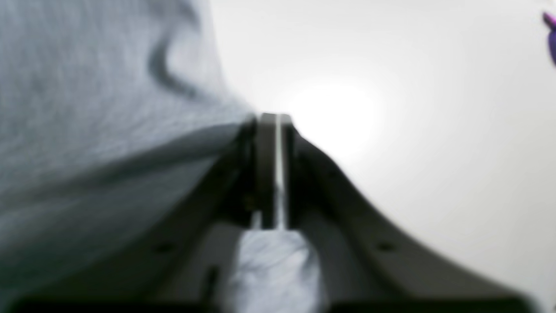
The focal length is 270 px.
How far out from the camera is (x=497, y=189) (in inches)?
11.93

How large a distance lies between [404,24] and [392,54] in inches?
1.54

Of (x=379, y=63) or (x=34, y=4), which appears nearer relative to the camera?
(x=34, y=4)

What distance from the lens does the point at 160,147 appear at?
143 mm

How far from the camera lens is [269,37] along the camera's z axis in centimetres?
18.3

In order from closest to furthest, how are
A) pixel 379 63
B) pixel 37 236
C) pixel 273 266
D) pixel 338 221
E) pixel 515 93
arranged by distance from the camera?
pixel 338 221 → pixel 37 236 → pixel 273 266 → pixel 379 63 → pixel 515 93

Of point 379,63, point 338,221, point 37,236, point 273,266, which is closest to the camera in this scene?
point 338,221

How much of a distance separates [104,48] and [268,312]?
173 millimetres

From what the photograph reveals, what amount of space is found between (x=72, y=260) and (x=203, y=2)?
0.15 metres

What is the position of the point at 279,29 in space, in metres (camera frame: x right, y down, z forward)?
(0.001, -0.089, 0.187)

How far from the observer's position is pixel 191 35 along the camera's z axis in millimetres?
157

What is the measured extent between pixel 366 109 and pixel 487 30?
23.8cm

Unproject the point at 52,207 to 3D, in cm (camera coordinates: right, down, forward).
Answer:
(-10.1, 2.3, 12.0)

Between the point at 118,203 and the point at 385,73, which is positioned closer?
the point at 118,203

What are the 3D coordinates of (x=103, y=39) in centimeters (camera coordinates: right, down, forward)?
(-8.8, -5.9, 13.5)

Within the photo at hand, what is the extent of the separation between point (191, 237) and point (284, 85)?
14.3 cm

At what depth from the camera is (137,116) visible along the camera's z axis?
0.456 feet

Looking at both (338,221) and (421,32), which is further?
(421,32)

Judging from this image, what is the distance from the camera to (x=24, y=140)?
11.7cm

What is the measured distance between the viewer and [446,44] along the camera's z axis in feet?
0.92

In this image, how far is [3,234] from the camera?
0.366 ft

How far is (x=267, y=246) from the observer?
0.17 m

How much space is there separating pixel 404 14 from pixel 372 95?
98 mm
